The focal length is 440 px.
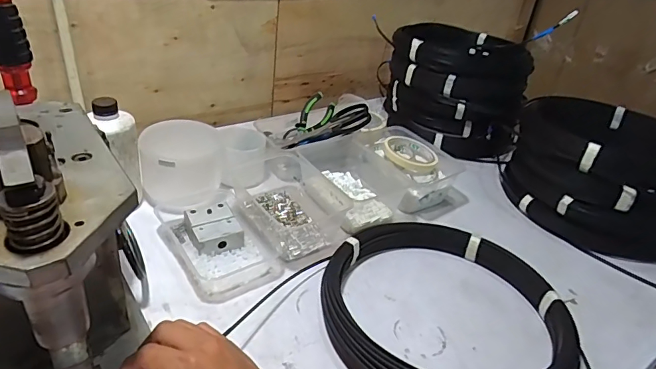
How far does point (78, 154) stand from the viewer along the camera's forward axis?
1.148 ft

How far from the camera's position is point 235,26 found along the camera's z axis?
946mm

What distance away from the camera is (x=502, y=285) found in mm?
601

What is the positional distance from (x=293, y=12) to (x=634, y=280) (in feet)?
2.709

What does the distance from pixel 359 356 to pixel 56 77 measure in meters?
0.721

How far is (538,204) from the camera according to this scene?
2.352ft

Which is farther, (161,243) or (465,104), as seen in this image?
(465,104)

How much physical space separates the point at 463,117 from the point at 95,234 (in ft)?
2.347

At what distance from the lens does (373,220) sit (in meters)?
0.669

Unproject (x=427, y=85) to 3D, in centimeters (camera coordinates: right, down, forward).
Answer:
(19.0, -19.0, 85.6)

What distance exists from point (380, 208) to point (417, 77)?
1.002 ft

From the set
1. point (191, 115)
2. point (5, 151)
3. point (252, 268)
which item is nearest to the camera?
point (5, 151)

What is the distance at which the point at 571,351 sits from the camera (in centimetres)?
50.3

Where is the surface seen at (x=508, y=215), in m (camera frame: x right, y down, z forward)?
(0.298, 0.051, 0.753)

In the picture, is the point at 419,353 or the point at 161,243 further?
the point at 161,243

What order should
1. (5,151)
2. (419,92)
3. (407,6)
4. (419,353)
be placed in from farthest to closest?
1. (407,6)
2. (419,92)
3. (419,353)
4. (5,151)

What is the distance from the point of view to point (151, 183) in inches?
25.41

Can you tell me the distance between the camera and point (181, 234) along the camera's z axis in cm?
61.3

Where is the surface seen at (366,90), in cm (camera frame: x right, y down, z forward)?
(10.7, -26.7, 125.4)

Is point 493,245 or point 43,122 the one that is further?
point 493,245

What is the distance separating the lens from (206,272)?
0.559m

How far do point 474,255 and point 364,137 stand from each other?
11.32 inches

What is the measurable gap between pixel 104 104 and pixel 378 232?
1.386ft
